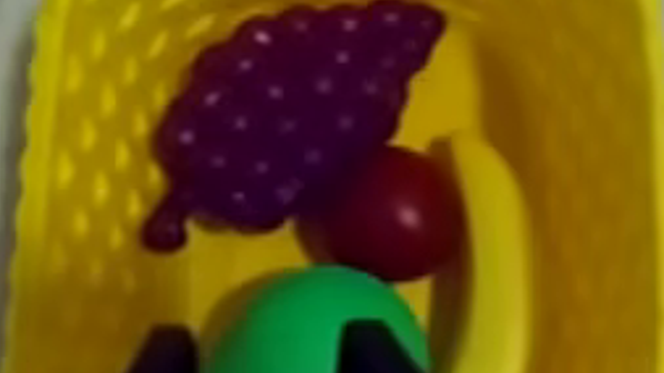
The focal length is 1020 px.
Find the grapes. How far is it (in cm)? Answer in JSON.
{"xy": [292, 114], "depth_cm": 36.5}
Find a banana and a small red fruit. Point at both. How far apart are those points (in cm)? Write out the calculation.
Banana: pixel (494, 287), depth ≈ 33.0 cm
Small red fruit: pixel (389, 211), depth ≈ 34.5 cm
Difference across the image ≈ 4.2 cm
Depth difference = 34.5 − 33.0 = 1.5 cm
Total distance = √(difference across the image² + depth difference²) = √(4.2² + 1.5²) = 4.5 cm
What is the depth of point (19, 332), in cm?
29.4
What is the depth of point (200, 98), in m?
0.371
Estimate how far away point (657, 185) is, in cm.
28.3
